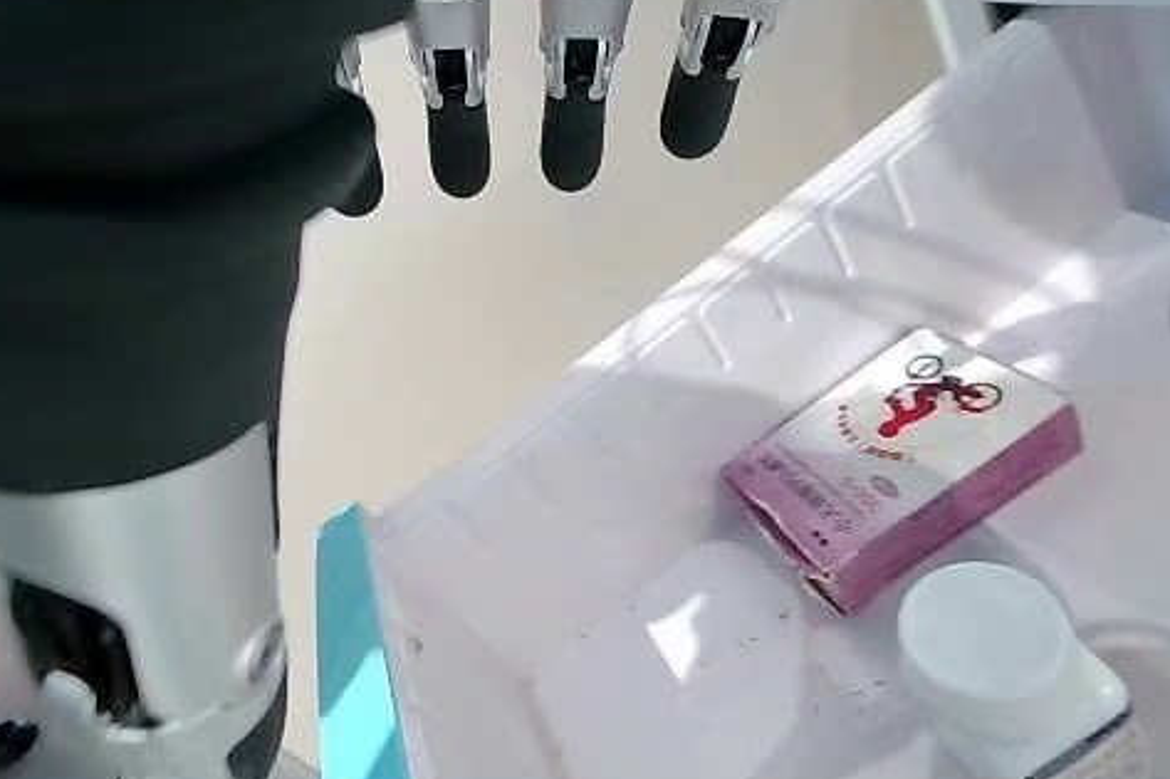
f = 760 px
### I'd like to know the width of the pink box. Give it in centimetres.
About 7.6 centimeters.

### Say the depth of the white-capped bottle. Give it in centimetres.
About 17.4 centimeters.

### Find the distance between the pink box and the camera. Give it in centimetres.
About 28.1 centimeters.

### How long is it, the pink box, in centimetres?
About 10.8 centimeters.

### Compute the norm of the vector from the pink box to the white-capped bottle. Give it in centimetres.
About 11.5 centimeters.

